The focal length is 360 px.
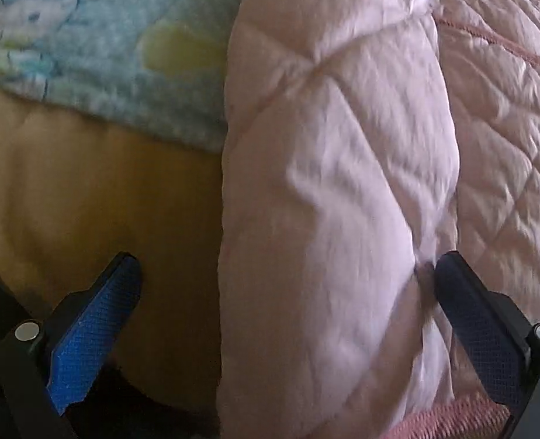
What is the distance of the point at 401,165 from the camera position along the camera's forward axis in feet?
0.324

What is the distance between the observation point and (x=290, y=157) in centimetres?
8.7

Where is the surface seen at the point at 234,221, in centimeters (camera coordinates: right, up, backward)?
(-0.9, -0.1, -9.3)

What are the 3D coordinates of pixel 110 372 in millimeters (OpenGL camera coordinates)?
(-52, -52, -103)

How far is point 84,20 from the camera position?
12.8cm

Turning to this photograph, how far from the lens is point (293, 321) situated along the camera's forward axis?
0.254 ft

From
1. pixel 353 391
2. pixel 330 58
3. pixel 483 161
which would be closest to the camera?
pixel 353 391

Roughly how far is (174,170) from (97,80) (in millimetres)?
50

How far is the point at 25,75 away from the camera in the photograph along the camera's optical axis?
0.377ft

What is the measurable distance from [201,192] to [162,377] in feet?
0.208

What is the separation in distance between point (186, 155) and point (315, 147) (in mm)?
53

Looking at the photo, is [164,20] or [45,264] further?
[164,20]

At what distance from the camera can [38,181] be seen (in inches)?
4.32

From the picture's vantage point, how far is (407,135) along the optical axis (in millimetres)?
101

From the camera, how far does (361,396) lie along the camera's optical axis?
3.06 inches

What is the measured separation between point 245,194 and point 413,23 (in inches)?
4.11

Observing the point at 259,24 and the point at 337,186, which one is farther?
the point at 259,24

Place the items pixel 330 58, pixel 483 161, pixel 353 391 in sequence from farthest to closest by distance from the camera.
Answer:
pixel 483 161 → pixel 330 58 → pixel 353 391

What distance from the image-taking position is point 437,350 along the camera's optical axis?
0.097m

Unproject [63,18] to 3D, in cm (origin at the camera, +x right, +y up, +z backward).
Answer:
(-9.7, 8.7, -12.6)

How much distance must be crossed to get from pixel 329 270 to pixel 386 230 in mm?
20

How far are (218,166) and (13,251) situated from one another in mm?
82
